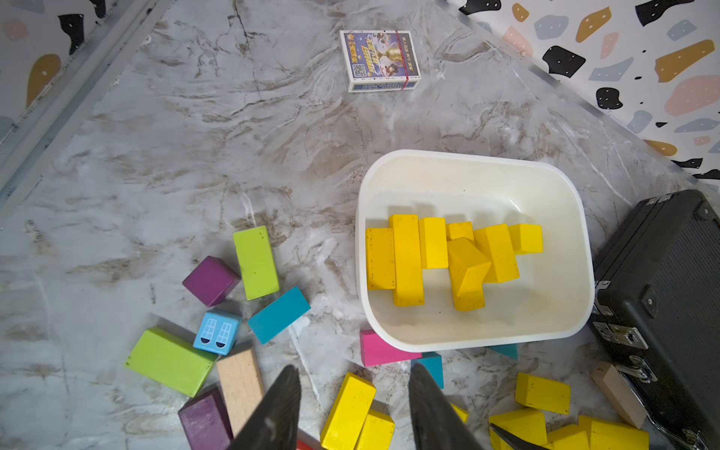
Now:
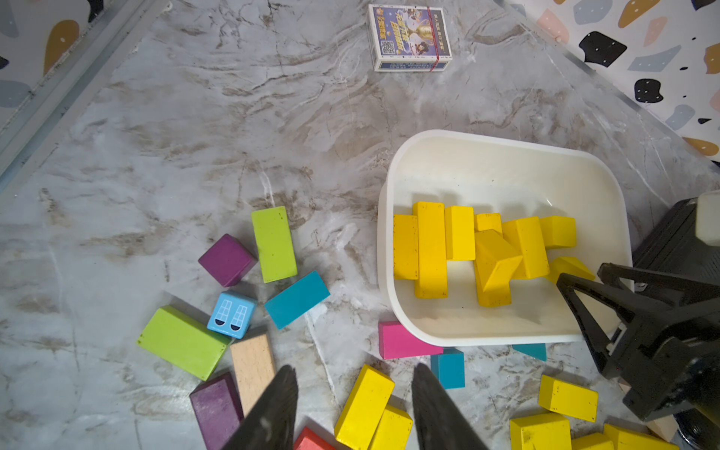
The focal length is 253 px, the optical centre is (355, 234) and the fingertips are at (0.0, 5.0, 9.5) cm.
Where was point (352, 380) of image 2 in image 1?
[336, 388]
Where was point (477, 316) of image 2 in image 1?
[453, 320]
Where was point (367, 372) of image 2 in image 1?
[349, 379]
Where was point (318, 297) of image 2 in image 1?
[300, 311]
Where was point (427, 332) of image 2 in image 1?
[401, 339]
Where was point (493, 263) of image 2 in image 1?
[464, 270]
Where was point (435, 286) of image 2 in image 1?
[411, 294]
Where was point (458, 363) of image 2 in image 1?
[437, 366]
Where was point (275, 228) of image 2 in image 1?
[256, 247]
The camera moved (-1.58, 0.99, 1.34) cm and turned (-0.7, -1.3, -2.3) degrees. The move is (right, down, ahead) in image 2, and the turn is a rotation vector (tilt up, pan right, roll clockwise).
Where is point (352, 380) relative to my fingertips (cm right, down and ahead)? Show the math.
Match in image 1: (336, 388)
Lens distortion: small
Corrected for the turn = (336, 388) rotated by (0.7, 1.3, 2.3) degrees = (336, 383)
Parallax in x = 336 - 352 = -16 px
Pixels from centre = 336 - 355 = -19 px
Depth = (focal length · move right - pixels from centre · move ahead) / parallax = (253 · (-1.58) - (-19) · 1.34) / (-16) = (-399.74 - (-25.46)) / (-16) = -374.28 / (-16) = 23.4 cm
Right of the camera ≈ -0.3 cm
Down from the camera ≈ 12.7 cm
Offset = (right, down, depth) - fingertips = (-0.3, 12.7, 23.4) - (0.0, 5.0, 9.5) = (-0.3, 7.7, 13.9) cm
If I closed now, would that point be between the fingertips? no
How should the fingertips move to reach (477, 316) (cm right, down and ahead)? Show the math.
Match in image 1: (453, 320)
Lens distortion: small
Corrected for the turn = (453, 320) rotated by (0.7, 1.3, 2.3) degrees = (456, 321)
Parallax in x = 456 - 477 = -21 px
Pixels from centre = 456 - 355 = 101 px
Depth = (focal length · move right - pixels from centre · move ahead) / parallax = (253 · (-1.58) - 101 · 1.34) / (-21) = (-399.74 - 135.34) / (-21) = -535.08 / (-21) = 25.5 cm
Right of the camera ≈ 12.3 cm
Down from the camera ≈ 7.8 cm
Offset = (right, down, depth) - fingertips = (12.3, 7.8, 25.5) - (0.0, 5.0, 9.5) = (12.3, 2.8, 16.0) cm
If I closed now, would that point be between the fingertips? no
